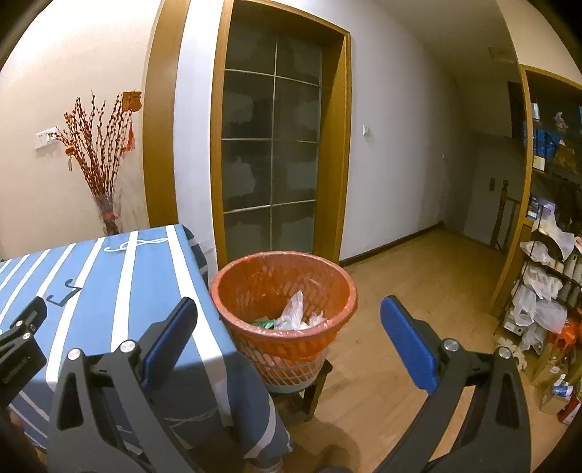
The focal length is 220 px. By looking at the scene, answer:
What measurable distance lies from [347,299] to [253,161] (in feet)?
4.397

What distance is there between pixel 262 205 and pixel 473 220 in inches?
167.36

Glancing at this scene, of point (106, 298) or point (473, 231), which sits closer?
point (106, 298)

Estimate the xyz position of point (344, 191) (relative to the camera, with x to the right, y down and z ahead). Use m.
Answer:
(0.424, -0.356, 1.674)

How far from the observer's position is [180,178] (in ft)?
3.344

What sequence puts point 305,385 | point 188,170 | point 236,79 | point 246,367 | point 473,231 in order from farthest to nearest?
point 473,231, point 236,79, point 188,170, point 305,385, point 246,367

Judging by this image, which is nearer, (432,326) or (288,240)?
(432,326)

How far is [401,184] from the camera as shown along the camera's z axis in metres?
2.182

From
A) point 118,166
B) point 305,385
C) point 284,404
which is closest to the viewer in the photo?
point 305,385

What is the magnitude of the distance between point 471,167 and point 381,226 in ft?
12.204

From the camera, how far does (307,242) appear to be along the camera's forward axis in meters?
2.061

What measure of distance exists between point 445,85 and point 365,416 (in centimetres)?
418.1

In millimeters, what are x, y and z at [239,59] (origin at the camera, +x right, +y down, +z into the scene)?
(-346, -1223, 1146)

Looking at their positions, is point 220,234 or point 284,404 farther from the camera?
point 220,234

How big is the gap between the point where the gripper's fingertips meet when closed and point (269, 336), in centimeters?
20.3

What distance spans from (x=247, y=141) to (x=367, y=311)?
143.9 centimetres

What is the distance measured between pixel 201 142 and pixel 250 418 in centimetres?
114.9

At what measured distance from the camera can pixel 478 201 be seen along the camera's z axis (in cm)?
328.3

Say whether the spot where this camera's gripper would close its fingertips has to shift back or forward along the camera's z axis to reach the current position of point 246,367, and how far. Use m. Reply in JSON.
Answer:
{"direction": "forward", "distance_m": 0.137}

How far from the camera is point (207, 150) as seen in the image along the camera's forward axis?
1046 mm

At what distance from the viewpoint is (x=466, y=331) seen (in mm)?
1101

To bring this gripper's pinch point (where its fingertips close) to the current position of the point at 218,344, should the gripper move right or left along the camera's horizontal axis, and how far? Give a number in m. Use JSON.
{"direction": "left", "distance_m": 0.096}

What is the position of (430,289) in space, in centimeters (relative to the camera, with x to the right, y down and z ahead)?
(123.1, 45.3, 162.9)

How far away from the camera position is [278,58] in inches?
50.47

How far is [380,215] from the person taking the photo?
6.961ft

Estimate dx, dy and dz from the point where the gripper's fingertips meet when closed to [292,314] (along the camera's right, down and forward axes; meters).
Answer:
(0.005, 0.141, 0.367)

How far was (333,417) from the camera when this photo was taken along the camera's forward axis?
0.713 m
